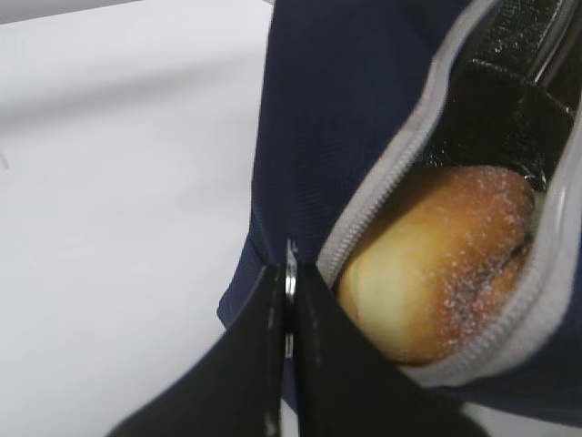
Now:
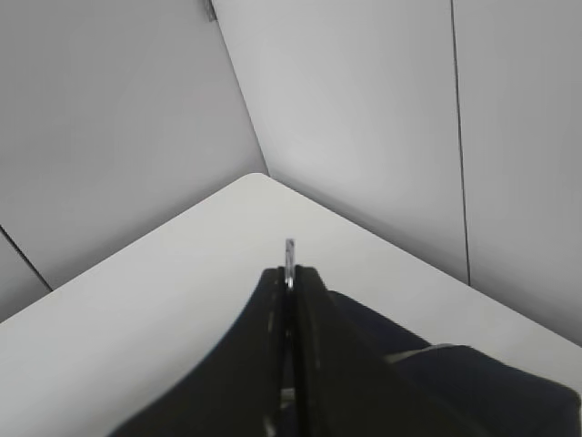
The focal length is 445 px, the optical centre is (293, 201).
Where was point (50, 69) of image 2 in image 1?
out of view
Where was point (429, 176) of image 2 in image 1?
out of view
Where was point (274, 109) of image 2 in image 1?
out of view
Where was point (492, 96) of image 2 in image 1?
out of view
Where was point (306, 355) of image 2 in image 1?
on the gripper
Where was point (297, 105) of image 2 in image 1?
out of view
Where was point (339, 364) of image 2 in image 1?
on the gripper
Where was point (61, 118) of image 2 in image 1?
out of view
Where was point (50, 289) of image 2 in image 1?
out of view
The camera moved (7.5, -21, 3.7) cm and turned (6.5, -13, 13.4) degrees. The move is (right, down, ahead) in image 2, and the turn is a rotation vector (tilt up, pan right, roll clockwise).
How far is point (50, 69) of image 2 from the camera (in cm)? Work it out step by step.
Same point in image 1: out of view, so can't triangulate
Depth by eye ≈ 59.1 cm
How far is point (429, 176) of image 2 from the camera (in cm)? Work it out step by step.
Same point in image 1: out of view, so can't triangulate
Depth by eye ≈ 48.3 cm
